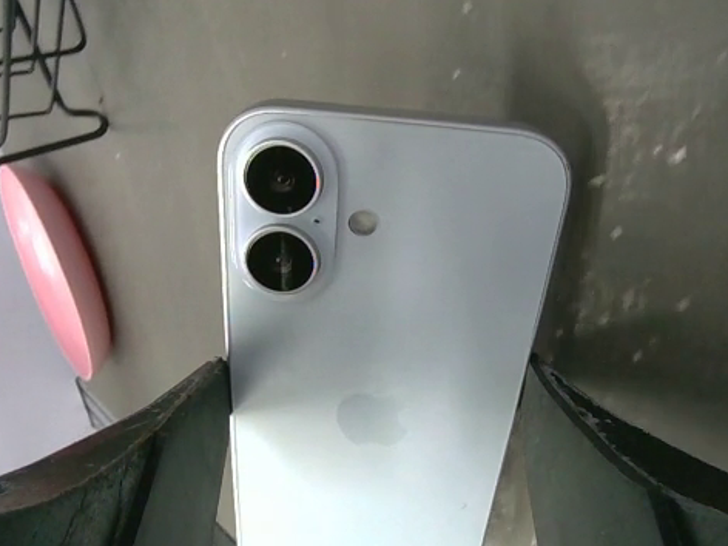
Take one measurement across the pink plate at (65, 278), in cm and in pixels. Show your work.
Real size ≈ 16.8 cm
Edge pixels: (18, 171), (99, 366)
Size in the image = sqrt((99 - 18)^2 + (366 - 171)^2) = 211 px
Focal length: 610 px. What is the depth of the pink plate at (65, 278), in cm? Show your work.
Distance from the camera = focal length * real size / size in the image = 610 * 16.8 / 211 = 48.6 cm
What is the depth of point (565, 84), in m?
0.121
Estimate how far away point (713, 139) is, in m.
0.103
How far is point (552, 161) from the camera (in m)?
0.117
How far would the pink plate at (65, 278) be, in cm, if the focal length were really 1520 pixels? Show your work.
Distance from the camera = focal length * real size / size in the image = 1520 * 16.8 / 211 = 121.0 cm
